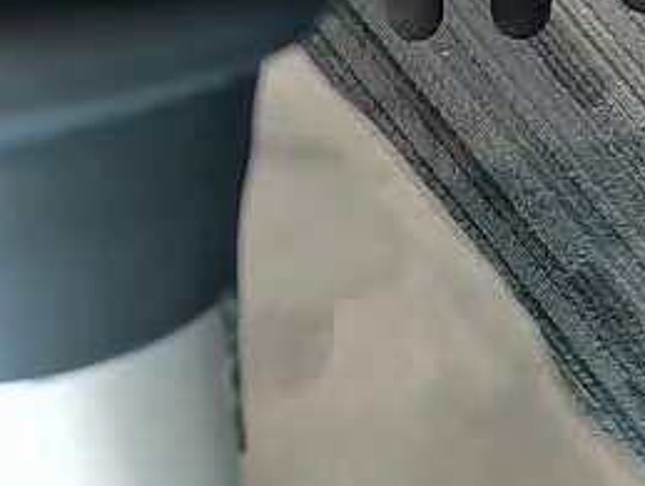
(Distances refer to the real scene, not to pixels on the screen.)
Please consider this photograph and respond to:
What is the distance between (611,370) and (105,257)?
60.8cm

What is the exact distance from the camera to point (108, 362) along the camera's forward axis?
0.219 ft

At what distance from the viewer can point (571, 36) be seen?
1.918 ft

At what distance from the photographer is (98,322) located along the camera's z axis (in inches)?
2.55

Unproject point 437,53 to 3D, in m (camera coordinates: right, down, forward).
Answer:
(0.098, -0.165, 0.640)

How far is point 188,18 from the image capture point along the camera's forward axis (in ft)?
0.18

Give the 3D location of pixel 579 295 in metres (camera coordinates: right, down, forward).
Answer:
(0.214, 0.045, 0.608)

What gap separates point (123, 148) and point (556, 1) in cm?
59.7

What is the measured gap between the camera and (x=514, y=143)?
617mm

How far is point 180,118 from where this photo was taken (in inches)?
2.40

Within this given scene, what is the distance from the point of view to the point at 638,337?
59.0 centimetres

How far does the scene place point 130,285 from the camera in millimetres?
65

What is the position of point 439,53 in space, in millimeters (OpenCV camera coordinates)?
(101, -165, 640)

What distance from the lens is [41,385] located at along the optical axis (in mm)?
66
